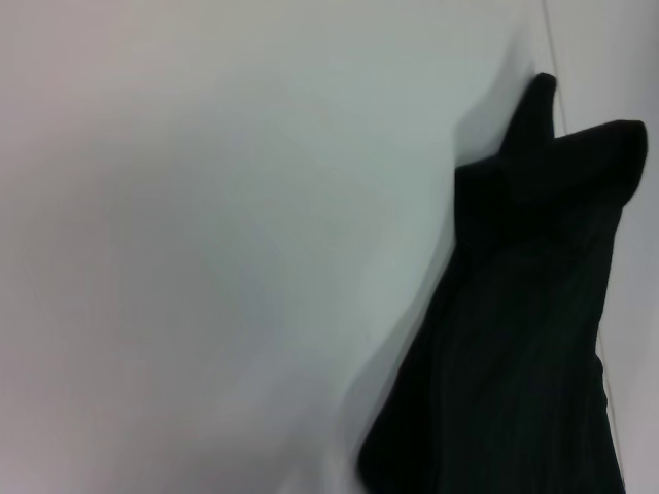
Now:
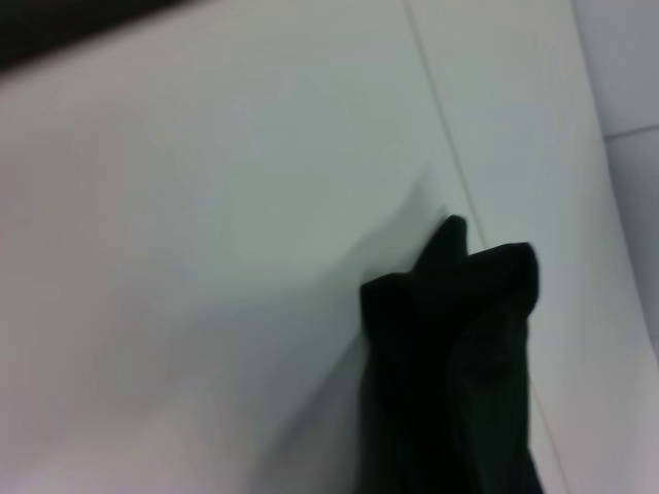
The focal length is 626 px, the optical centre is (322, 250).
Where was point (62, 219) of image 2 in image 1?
out of view
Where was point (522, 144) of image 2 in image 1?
out of view
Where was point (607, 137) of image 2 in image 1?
out of view
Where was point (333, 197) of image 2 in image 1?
out of view
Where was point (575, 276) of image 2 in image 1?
[628, 88]
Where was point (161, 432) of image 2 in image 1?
[114, 81]
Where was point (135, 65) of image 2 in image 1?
out of view
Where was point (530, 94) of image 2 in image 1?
out of view
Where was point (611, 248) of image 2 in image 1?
out of view
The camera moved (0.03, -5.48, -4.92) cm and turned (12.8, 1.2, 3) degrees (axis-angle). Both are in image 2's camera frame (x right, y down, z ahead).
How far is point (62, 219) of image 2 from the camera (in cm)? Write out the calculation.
Same point in image 1: out of view, so can't triangulate
Estimated depth ≈ 16.1 cm
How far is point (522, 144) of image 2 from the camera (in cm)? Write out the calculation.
Same point in image 1: out of view, so can't triangulate
Estimated depth ≈ 54.4 cm
